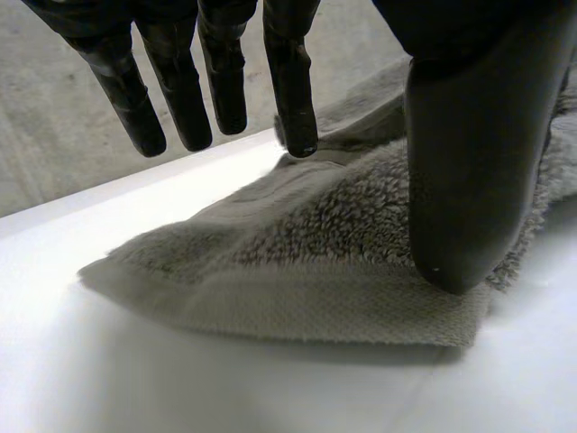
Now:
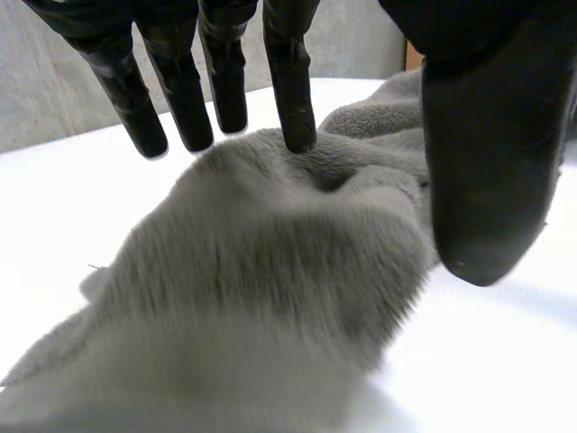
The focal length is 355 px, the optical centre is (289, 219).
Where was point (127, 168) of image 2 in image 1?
[95, 244]
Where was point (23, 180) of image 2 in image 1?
out of view
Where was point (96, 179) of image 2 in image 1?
[43, 268]
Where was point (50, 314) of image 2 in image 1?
out of view
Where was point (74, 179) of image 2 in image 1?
[8, 273]
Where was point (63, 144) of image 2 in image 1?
[20, 218]
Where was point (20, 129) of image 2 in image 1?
out of view
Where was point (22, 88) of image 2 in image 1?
out of view
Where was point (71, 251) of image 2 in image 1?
out of view
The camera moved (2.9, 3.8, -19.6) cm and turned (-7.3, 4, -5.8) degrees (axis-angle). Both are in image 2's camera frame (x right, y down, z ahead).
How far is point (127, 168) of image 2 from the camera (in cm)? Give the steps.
In image 1: (95, 244)
Lens distortion: small
Without the rotation = (95, 244) rotated by (7.3, -4, 5.8) degrees = (62, 177)
Parallax in x = 62 - 127 = -65 px
Pixels from centre = 62 - 289 = -227 px
Depth = (focal length * move right - pixels from centre * move ahead) / parallax = (355 * 2.9 - (-227) * (-19.6)) / (-65) = (1029.5 - 4449.2) / (-65) = -3419.7 / (-65) = 52.6 cm
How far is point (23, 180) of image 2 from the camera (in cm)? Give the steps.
In image 1: out of view, so can't triangulate
Estimated depth: about 48.2 cm
